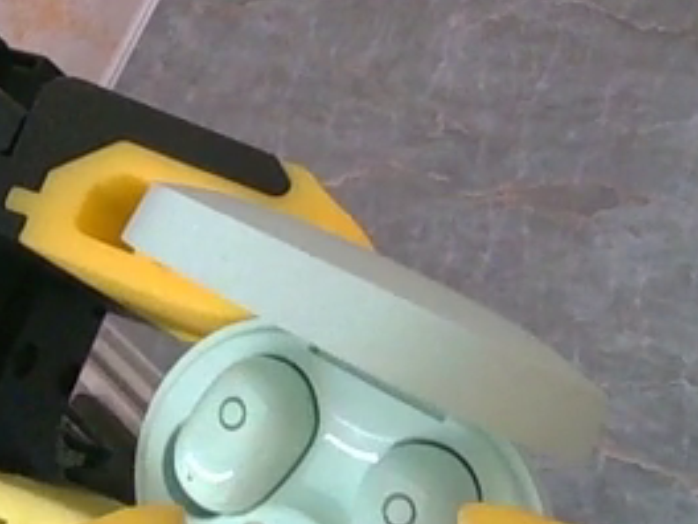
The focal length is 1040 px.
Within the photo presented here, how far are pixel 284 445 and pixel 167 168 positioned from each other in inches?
1.69

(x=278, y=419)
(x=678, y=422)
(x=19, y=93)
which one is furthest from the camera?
(x=678, y=422)

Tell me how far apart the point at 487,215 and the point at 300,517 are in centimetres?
38.0

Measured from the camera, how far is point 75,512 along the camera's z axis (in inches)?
5.42

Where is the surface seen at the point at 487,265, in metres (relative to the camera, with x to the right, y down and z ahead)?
(0.066, 0.001, 0.495)

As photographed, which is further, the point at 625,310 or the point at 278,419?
the point at 625,310

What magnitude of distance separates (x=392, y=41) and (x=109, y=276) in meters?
0.44

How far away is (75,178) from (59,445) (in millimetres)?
71

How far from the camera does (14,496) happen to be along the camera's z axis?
13.7 cm

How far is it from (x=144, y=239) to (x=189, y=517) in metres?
0.04

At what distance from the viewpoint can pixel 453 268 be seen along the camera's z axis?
1.661 ft

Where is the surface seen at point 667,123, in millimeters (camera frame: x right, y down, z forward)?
(141, -62, 457)

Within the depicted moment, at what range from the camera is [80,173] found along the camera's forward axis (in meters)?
0.15

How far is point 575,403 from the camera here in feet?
0.35

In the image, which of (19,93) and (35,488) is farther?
(19,93)

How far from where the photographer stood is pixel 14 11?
0.73 m

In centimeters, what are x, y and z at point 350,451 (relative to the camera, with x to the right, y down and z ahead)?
(0.0, 2.4, 13.4)

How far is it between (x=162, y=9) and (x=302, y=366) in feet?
1.99

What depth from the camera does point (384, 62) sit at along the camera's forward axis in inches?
22.30

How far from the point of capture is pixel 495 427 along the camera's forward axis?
0.10 m

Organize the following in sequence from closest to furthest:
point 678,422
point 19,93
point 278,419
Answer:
point 278,419, point 19,93, point 678,422

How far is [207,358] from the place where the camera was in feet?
0.48
